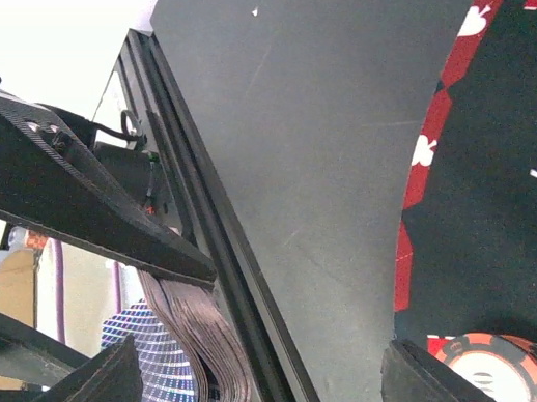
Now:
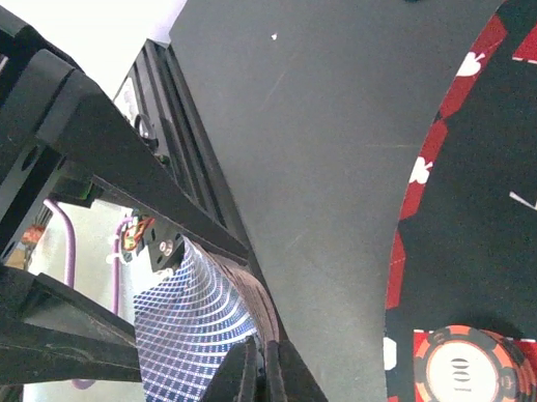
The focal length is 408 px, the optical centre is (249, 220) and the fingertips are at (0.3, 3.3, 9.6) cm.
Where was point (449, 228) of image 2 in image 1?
[460, 216]
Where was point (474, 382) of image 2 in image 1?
[502, 401]
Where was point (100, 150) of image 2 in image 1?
out of view
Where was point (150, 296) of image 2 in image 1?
[121, 322]
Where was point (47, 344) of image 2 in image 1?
out of view
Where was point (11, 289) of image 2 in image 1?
out of view
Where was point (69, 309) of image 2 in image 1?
[20, 351]
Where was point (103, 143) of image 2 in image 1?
out of view
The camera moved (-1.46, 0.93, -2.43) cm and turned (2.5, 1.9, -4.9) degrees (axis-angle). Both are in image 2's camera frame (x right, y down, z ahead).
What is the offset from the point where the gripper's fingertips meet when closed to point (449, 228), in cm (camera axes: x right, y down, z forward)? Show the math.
Same point in image 1: (460, 216)
Lens distortion: small
Corrected for the turn = (460, 216) rotated by (-2.5, -1.9, 4.9) degrees = (442, 251)
Parallax in y = 251 − 228 = 23 px
Pixels from centre = 251 − 220 = 31 px
Depth = (focal length × move down − pixels from centre × move ahead) / parallax = (408 × 0.93 − 31 × (-2.43)) / 23 = (379.44 − (-75.33)) / 23 = 454.77 / 23 = 19.8 cm
Right of the camera = (x − centre x) × depth / focal length = (449 − 249) × 19.8 / 408 = 9.7 cm
Down from the camera = (y − centre y) × depth / focal length = (228 − 220) × 19.8 / 408 = 0.4 cm
From the fingertips = (right, down, depth) − fingertips = (9.7, 0.4, 19.8) − (0.3, 3.3, 9.6) = (9.4, -2.9, 10.2) cm
Would the fingertips close on that exact spot? no
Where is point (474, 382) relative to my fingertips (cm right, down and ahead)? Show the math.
Same point in image 1: (502, 401)
Lens distortion: small
Corrected for the turn = (502, 401) rotated by (-2.5, -1.9, 4.9) degrees = (472, 440)
Parallax in y = 440 − 382 = 58 px
Pixels from centre = 440 − 220 = 220 px
Depth = (focal length × move down − pixels from centre × move ahead) / parallax = (408 × 0.93 − 220 × (-2.43)) / 58 = (379.44 − (-534.6)) / 58 = 914.04 / 58 = 15.8 cm
Right of the camera ≈ 8.8 cm
Down from the camera ≈ 6.4 cm
From the fingertips = (right, down, depth) − fingertips = (8.8, 6.4, 15.8) − (0.3, 3.3, 9.6) = (8.5, 3.1, 6.2) cm
Would the fingertips close on that exact spot? no
